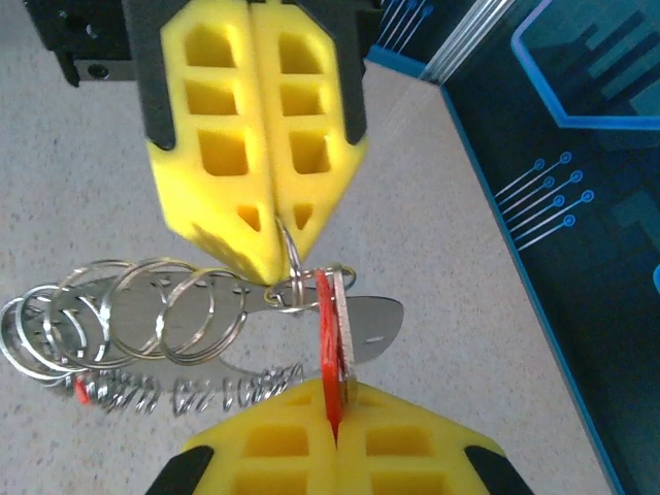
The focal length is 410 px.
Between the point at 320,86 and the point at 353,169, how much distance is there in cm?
2.1

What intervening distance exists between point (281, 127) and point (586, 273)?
62.9 centimetres

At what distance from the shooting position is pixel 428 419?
72mm

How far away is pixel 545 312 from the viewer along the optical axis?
63.2 cm

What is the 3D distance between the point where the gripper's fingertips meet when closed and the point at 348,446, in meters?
0.030

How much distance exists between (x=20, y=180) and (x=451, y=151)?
0.621 meters

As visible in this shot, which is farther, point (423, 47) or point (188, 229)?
point (423, 47)

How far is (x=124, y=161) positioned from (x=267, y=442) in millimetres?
400

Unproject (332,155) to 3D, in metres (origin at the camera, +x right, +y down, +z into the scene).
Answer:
(0.000, -0.023, 0.097)

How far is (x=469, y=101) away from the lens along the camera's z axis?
80.2cm

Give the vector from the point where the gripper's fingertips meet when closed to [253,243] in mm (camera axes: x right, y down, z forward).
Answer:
(-19, -36, -4)

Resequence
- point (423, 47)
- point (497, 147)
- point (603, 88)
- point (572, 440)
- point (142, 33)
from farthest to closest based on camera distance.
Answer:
point (423, 47) → point (497, 147) → point (603, 88) → point (572, 440) → point (142, 33)

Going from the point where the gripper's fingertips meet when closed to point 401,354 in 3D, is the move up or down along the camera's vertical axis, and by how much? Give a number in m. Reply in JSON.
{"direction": "down", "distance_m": 0.079}

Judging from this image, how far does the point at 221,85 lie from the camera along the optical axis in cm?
8.8

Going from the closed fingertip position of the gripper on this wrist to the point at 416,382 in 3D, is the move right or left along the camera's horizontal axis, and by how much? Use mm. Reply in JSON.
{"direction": "right", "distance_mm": 90}

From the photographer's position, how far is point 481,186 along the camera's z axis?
0.720m

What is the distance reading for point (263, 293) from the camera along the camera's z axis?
10.3 centimetres

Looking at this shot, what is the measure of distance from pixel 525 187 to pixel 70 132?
65.0 centimetres

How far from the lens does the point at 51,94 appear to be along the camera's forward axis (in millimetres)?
396

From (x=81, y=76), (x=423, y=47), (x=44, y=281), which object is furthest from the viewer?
(x=423, y=47)

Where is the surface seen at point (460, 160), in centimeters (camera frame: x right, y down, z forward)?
(23.0, -16.3, 71.7)

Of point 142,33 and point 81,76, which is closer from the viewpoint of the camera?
point 142,33

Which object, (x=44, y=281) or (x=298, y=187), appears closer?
(x=298, y=187)

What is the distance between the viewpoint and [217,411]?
0.328 m

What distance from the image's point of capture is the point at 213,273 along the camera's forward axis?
0.342 ft

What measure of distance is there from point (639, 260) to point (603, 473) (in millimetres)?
279

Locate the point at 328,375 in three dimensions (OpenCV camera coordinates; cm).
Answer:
(-0.1, 2.2, 7.2)
